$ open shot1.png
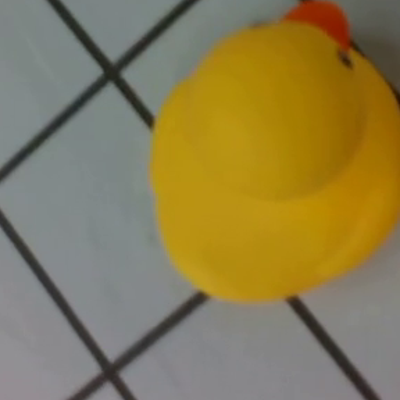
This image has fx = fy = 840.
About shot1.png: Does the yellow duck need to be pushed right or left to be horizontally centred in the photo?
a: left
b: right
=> a
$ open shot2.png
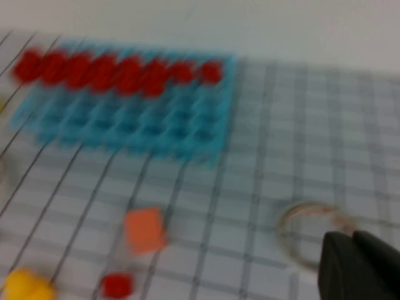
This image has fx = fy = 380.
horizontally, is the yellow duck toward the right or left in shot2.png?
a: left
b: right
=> a
